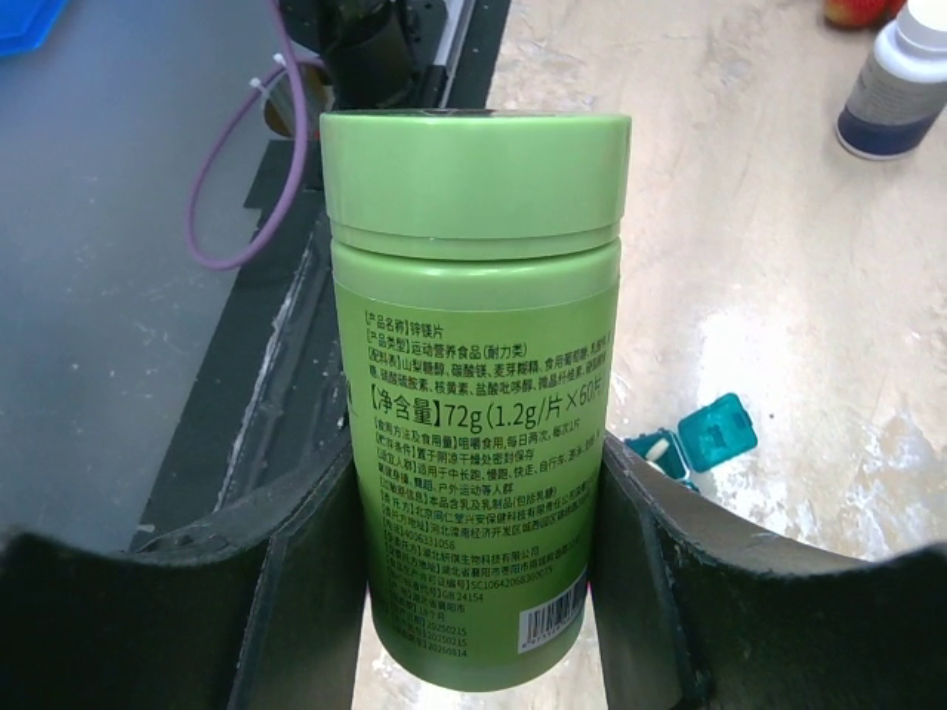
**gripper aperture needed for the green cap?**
My estimate is 1.8 cm.

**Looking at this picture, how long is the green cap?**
Somewhere around 4.4 cm.

